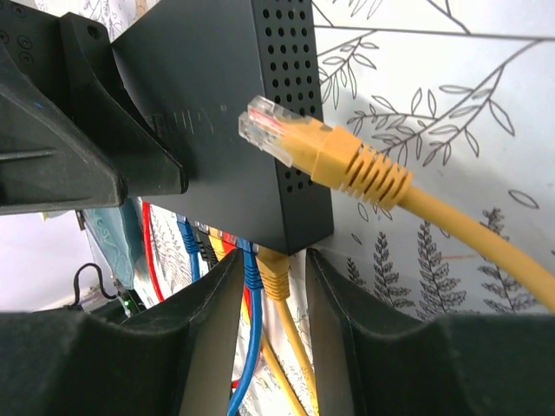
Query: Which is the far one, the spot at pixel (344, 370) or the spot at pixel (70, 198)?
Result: The spot at pixel (70, 198).
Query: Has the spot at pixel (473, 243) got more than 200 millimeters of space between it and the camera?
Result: Nope.
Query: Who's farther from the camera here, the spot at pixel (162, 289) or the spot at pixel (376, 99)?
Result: The spot at pixel (162, 289).
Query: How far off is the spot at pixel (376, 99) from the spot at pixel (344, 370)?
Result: About 78 millimeters.
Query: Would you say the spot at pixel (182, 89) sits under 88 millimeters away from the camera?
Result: Nope.
